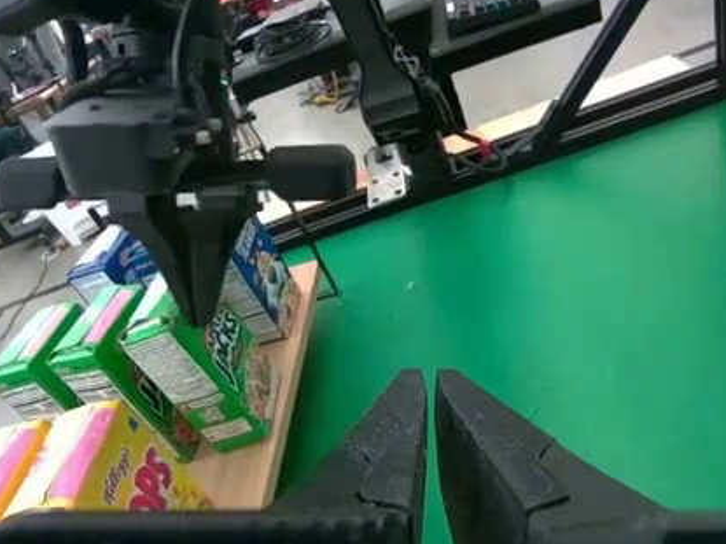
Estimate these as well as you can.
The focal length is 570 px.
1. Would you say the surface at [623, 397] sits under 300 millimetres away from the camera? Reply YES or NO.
NO
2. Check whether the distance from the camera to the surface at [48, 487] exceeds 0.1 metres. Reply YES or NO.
YES
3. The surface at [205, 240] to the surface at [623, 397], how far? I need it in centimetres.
29.2 centimetres
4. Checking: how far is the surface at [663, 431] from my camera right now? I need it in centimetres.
35.0 centimetres
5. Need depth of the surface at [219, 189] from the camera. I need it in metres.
0.302 metres
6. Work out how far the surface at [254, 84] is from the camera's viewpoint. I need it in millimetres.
1090 millimetres
